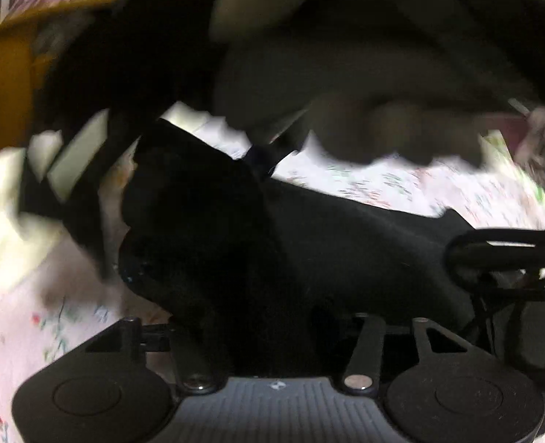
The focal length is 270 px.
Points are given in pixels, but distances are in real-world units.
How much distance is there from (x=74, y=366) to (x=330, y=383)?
6.9 centimetres

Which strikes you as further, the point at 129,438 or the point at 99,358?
the point at 99,358

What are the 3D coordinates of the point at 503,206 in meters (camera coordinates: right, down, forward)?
(0.439, -0.036, 0.380)

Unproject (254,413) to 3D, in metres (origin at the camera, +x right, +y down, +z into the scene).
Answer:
(-0.004, 0.040, 0.047)

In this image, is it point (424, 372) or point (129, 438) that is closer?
point (129, 438)

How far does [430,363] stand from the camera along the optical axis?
5.8cm

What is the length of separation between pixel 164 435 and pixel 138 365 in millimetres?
26

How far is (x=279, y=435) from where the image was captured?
4.1cm

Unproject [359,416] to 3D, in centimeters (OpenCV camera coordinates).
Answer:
(1.8, 4.1, 4.4)

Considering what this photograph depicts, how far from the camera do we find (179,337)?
0.260 ft

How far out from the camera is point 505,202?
40.6 centimetres

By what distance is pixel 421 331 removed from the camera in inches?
3.13

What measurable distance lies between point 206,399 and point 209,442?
0.044ft

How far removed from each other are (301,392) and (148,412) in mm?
35

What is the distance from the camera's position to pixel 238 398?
0.052m

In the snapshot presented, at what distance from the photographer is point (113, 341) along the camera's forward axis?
0.076m

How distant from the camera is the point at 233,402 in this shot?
50 mm

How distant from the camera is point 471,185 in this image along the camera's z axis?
0.374 metres
